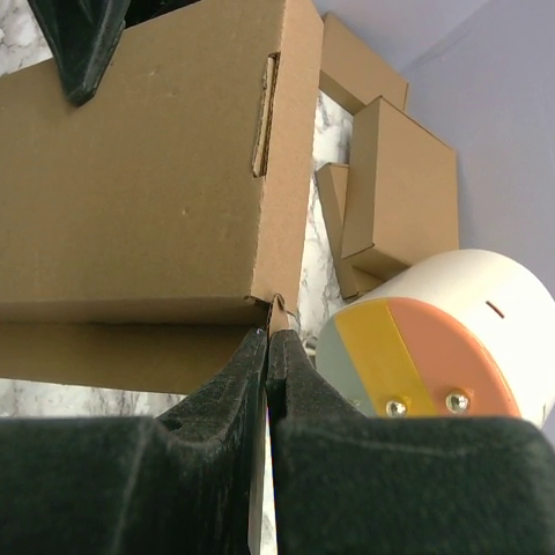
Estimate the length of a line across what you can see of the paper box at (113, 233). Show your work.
Real span ≈ 16.0 cm
Opposite edges: (100, 385), (133, 27)
Span in pixels = √((133 - 100)² + (385 - 27)²) = 360 px
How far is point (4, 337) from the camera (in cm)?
22.8
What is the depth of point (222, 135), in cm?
16.4
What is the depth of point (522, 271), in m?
0.50
